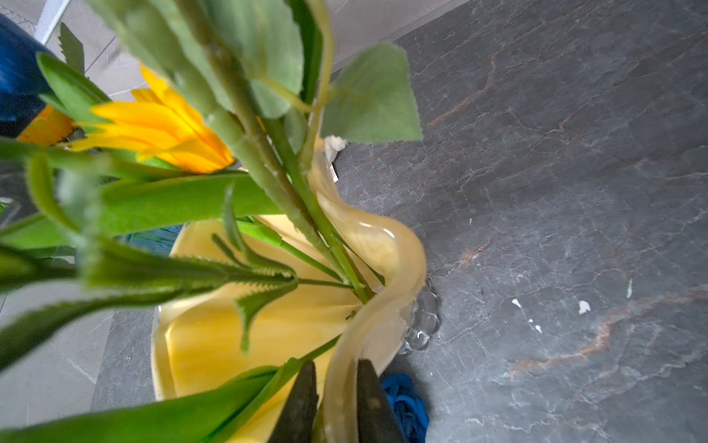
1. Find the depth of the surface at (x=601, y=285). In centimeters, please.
23.1 cm
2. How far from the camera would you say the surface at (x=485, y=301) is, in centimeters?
26.5 cm
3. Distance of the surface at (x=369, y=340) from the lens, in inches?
3.5 in
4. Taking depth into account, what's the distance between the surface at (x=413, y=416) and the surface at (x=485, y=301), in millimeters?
125 mm
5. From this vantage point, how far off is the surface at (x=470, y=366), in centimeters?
25.6 cm
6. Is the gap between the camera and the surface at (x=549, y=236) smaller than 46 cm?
Yep
